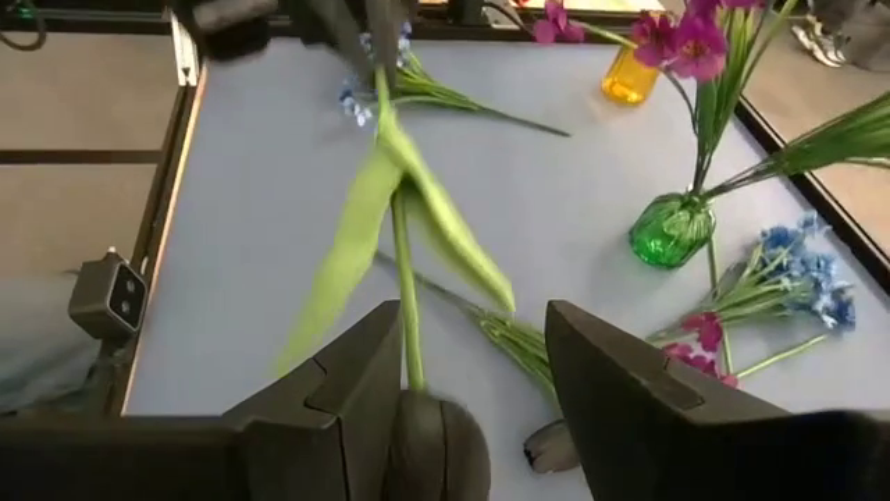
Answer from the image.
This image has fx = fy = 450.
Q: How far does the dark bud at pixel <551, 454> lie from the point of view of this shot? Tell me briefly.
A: Roughly 31.2 cm from the viewpoint.
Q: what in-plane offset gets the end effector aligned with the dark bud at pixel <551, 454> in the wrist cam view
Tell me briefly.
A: Shift it 6.4 cm right and 18.9 cm down.
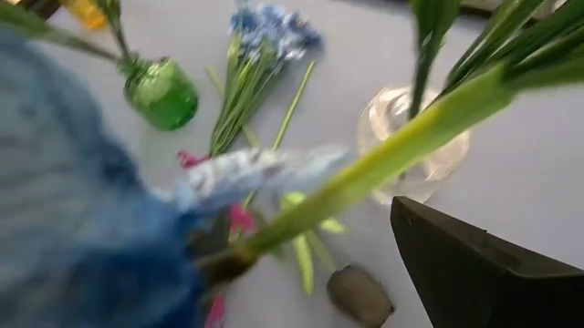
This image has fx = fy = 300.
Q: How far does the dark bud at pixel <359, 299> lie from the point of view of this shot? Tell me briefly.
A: Roughly 19.7 cm from the viewpoint.
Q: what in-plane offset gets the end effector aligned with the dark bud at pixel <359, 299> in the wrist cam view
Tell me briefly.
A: Shift it 3.6 cm right and 10.0 cm down.
